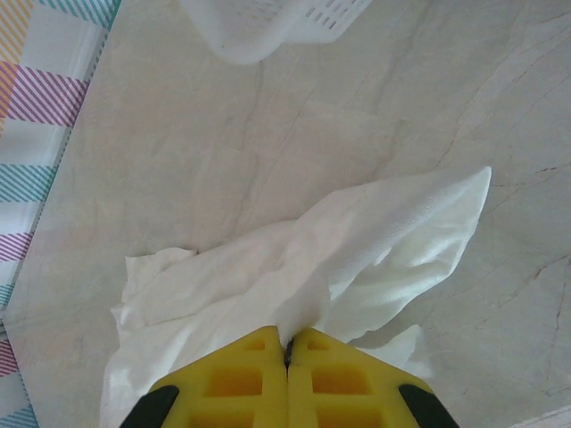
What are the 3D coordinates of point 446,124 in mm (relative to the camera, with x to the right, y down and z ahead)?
(111, -61, 235)

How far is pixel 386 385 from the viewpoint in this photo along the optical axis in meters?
0.063

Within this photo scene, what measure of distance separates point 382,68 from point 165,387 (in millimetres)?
257

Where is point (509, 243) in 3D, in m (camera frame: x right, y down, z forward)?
(0.144, 0.018, 0.218)

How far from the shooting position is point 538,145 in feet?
0.679

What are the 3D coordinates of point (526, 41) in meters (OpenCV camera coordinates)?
(0.146, -0.103, 0.207)

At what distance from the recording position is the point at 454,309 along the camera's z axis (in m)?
0.240

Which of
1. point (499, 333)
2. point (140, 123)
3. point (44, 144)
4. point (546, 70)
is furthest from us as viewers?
point (44, 144)

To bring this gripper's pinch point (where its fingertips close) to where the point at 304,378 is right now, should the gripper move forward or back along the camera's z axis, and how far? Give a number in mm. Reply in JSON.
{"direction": "back", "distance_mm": 25}

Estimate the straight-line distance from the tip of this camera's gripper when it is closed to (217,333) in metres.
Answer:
0.265

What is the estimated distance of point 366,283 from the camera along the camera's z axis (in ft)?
0.701

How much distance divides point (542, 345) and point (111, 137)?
20.18 inches

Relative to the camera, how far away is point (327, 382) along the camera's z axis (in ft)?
0.238

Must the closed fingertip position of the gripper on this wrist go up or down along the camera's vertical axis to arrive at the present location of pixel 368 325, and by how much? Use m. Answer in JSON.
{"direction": "down", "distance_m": 0.039}

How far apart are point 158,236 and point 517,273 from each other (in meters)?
0.369

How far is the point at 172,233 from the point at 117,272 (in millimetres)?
145

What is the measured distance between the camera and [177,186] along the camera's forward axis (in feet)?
1.328

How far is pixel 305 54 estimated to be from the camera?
294 mm

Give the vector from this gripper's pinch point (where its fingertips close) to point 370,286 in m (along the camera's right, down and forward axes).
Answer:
(0.053, 0.009, 0.122)

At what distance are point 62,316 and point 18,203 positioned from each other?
0.216 meters

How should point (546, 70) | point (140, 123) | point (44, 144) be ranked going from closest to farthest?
point (546, 70) → point (140, 123) → point (44, 144)

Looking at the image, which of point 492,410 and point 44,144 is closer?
point 492,410

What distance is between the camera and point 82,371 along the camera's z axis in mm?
583

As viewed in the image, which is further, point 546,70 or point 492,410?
point 492,410

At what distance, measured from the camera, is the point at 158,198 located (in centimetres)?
42.7

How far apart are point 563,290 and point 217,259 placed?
0.273 meters
